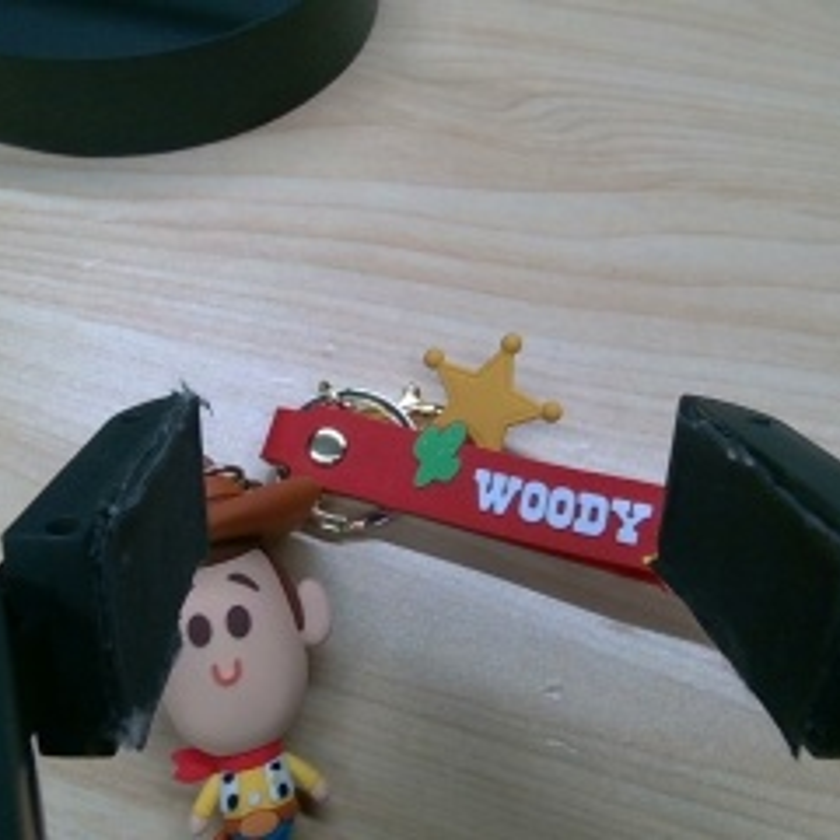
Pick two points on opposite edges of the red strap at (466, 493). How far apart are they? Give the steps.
True size ≈ 1.6 cm
Edges: (459, 526), (478, 448)
Size in pixels = √((478 − 459)² + (526 − 448)²) = 80 px
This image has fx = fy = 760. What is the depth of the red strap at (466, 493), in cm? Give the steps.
Distance from the camera = focal length × true size / size in pixels = 760 × 1.6 / 80 = 15.2 cm
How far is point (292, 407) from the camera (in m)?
0.17
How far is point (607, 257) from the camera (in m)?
0.19
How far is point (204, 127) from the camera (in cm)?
20.2
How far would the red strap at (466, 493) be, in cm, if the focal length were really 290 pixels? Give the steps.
Distance from the camera = focal length × true size / size in pixels = 290 × 1.6 / 80 = 5.8 cm
